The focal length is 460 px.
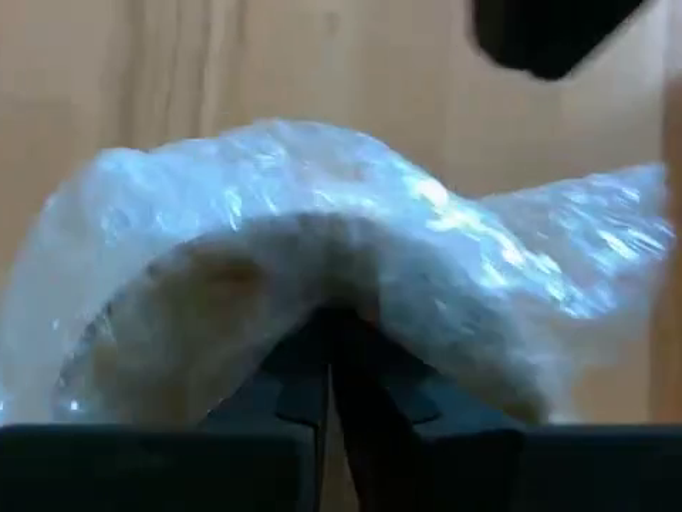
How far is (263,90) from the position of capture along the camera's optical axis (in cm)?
15.7

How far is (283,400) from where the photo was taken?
6.3 cm

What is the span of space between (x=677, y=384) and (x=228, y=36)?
21.2cm

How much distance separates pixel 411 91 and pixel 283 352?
0.120 meters

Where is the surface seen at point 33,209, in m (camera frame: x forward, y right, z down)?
(0.143, -0.102, -0.015)

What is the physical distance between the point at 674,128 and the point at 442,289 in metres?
0.151

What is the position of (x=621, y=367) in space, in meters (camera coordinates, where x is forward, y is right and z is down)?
(0.184, 0.106, 0.042)

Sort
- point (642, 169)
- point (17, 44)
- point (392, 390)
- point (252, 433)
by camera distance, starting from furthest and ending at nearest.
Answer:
point (642, 169), point (17, 44), point (392, 390), point (252, 433)

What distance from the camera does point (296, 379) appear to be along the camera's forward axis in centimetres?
7.0

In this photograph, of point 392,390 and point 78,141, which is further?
point 78,141

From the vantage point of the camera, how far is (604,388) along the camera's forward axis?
183mm

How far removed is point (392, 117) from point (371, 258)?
0.088 meters

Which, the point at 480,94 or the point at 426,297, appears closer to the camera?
the point at 426,297

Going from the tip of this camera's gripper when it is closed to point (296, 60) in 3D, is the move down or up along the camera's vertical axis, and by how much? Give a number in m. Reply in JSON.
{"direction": "up", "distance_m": 0.087}

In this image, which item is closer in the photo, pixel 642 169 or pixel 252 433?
pixel 252 433

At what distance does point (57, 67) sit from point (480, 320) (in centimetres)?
15.1

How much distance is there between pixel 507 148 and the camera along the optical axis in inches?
6.84

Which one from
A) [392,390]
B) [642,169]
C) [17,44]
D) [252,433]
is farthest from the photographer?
[642,169]

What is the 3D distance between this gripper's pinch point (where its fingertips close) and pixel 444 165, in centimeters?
8.7

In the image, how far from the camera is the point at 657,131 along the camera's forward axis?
7.28 inches

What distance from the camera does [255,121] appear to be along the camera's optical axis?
0.156m

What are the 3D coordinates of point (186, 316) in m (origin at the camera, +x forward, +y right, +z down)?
(0.099, -0.034, 0.013)

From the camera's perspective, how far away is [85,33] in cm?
14.5

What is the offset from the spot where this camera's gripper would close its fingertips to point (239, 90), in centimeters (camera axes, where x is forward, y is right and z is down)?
(4.5, -3.5, -7.6)

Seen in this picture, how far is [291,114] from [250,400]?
0.118 metres

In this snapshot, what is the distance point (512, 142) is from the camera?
174mm

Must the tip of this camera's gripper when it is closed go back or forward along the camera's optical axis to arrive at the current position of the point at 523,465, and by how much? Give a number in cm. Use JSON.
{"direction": "back", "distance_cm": 7.2}
